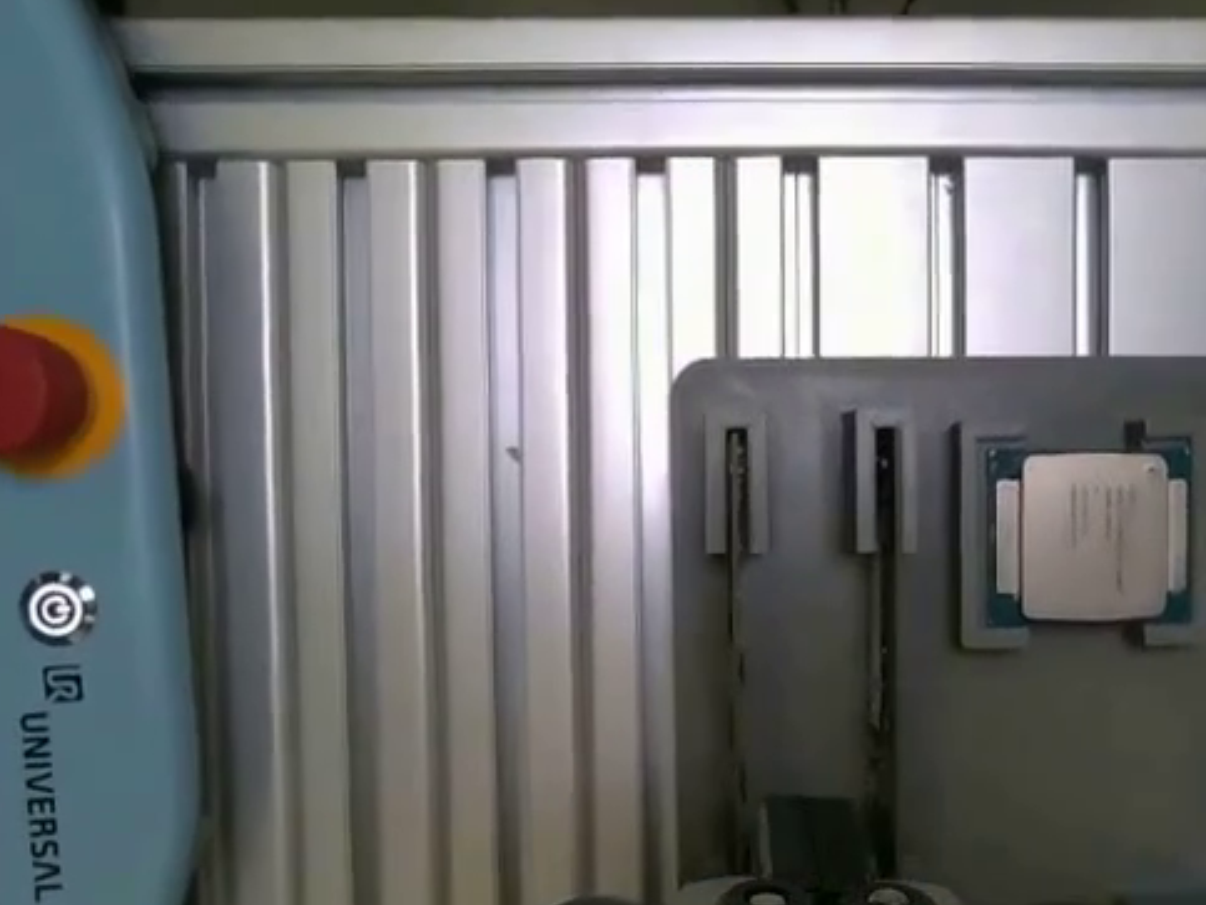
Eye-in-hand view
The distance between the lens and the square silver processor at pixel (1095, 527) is 9.7 inches.
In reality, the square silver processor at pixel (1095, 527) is 1.7 inches wide.
